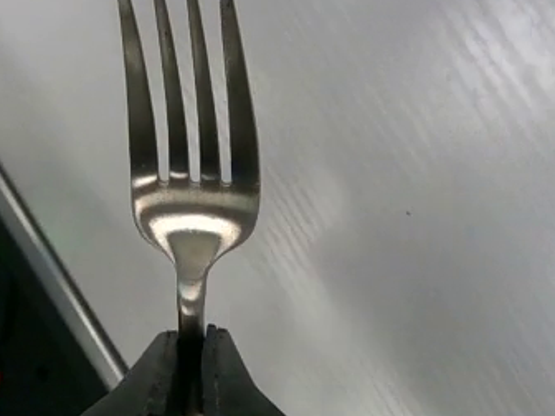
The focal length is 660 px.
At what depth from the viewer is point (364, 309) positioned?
0.694 ft

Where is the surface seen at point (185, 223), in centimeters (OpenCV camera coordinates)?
(-2.0, 0.3, 13.9)

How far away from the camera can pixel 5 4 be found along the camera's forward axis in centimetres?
23.2

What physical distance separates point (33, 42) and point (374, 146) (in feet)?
0.414

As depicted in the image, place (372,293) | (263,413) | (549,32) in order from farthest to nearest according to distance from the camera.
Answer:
1. (372,293)
2. (549,32)
3. (263,413)

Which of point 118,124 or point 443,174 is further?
point 118,124

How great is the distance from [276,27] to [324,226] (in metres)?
0.064

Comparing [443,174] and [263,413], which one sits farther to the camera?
[443,174]

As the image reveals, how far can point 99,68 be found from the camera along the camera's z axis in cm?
22.5

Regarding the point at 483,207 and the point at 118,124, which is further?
the point at 118,124

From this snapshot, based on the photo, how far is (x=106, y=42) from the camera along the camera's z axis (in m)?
0.224

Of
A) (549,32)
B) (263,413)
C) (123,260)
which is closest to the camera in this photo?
(263,413)

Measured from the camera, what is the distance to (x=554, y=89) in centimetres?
19.1

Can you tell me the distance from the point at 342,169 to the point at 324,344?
0.190 ft

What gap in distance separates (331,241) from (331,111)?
4.1cm

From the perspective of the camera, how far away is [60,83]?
0.230 metres

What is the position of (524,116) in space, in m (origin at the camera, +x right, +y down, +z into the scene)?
(0.069, -0.026, 0.193)

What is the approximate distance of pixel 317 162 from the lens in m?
0.210

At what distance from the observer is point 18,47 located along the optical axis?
233 mm

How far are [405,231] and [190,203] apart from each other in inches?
3.47

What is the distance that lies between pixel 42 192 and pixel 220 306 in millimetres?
80

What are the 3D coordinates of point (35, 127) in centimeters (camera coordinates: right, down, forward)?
(-8.9, -2.9, 23.5)

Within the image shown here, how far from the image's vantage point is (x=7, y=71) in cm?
23.5
